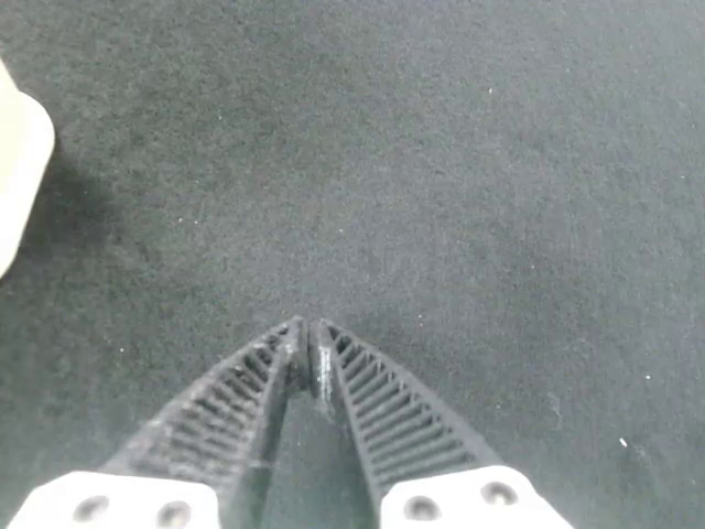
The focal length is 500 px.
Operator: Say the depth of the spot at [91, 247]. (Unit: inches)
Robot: about 6.6 inches
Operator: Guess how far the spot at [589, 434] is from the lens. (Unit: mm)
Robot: about 201 millimetres
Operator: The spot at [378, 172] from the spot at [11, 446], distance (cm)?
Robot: about 15.7 centimetres
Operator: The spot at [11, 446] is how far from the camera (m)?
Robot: about 0.143 metres
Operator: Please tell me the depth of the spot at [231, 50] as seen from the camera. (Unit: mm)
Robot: about 209 millimetres
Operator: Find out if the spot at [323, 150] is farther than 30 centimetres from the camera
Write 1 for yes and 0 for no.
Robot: 0
